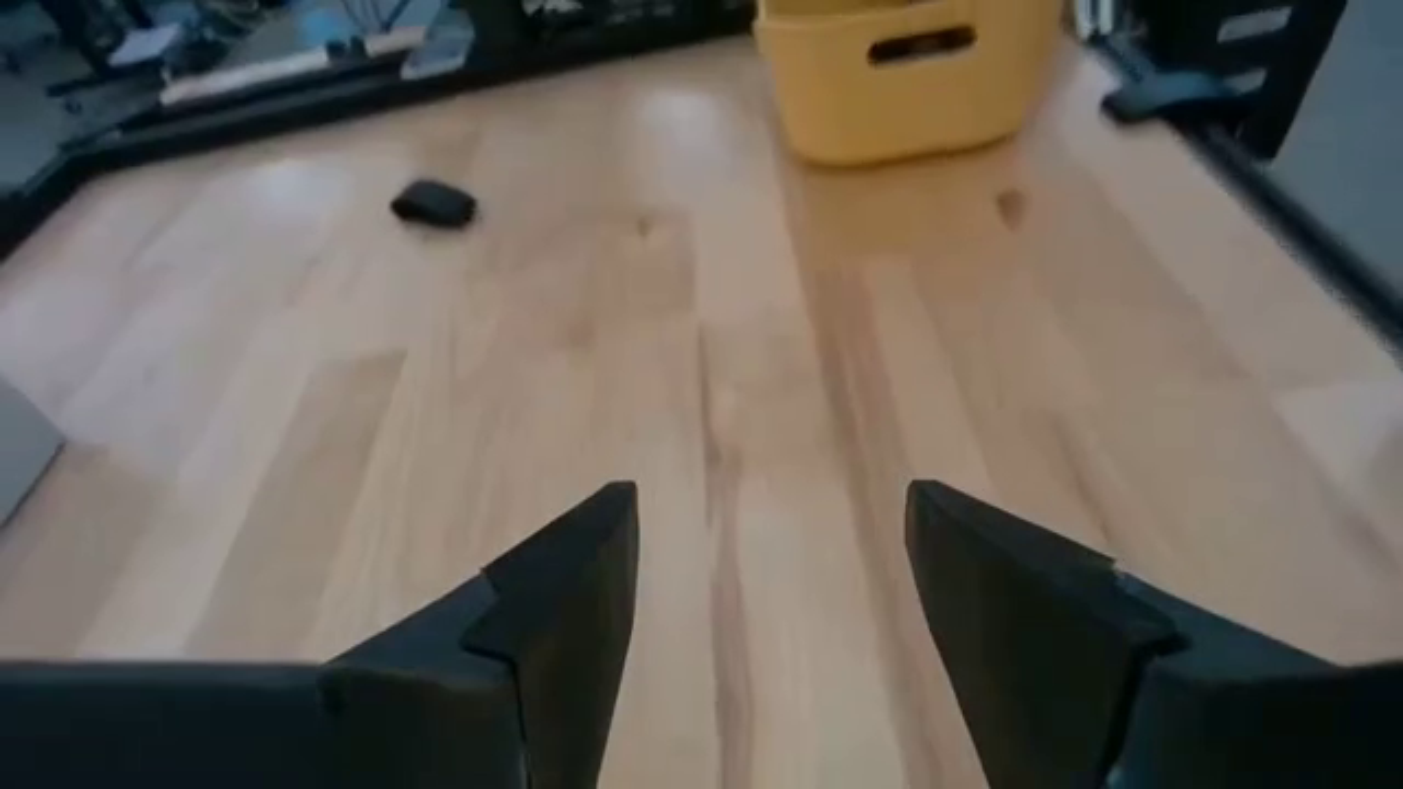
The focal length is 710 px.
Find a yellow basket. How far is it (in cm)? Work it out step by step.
Pixel: (908, 79)
Endpoints: (774, 82), (1042, 82)
Size in the image = 1042 - 774 = 268 px
Actual size ≈ 12.5 cm
Depth = focal length * actual size / size in the image = 710 * 12.5 / 268 = 33.1 cm
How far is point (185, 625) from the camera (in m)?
0.253
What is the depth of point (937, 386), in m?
0.259
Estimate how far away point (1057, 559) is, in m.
0.078
